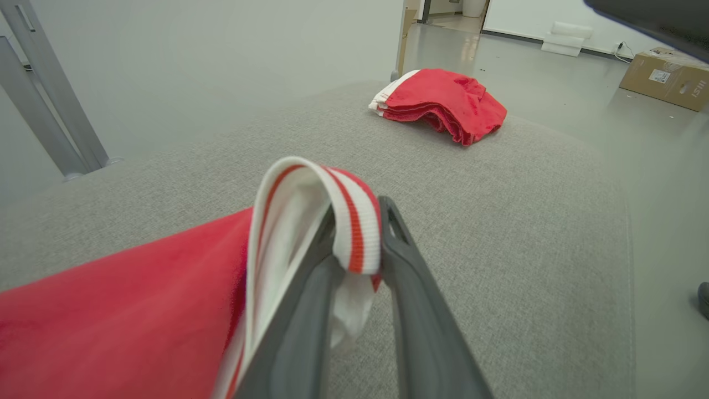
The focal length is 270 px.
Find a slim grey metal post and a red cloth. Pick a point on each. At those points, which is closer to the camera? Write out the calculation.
Slim grey metal post: at (70, 168), depth ≈ 46.2 cm
Red cloth: at (441, 97), depth ≈ 33.8 cm
Depths: 33.8 < 46.2
Closer to the camera: red cloth
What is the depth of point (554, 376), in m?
0.152
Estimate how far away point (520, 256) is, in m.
0.214
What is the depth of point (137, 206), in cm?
21.8
